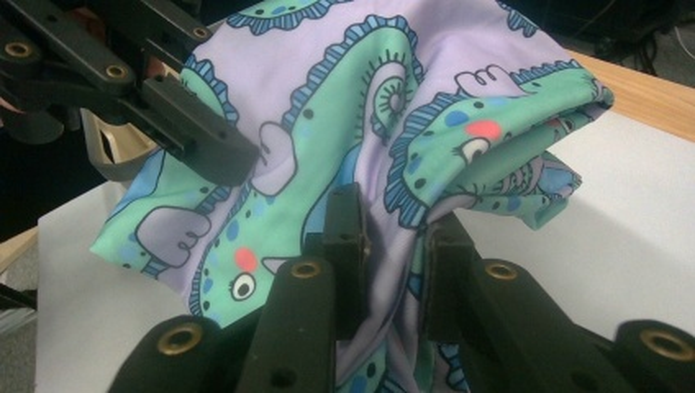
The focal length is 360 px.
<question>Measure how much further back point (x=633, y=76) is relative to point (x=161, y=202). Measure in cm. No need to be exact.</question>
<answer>27 cm.</answer>
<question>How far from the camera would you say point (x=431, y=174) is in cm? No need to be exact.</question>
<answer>8 cm.</answer>
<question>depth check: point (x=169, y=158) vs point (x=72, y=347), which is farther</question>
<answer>Point (x=72, y=347).</answer>
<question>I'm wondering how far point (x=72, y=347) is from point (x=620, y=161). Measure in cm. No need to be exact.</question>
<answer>44 cm.</answer>
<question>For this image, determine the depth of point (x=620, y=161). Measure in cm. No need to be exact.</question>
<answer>27 cm.</answer>
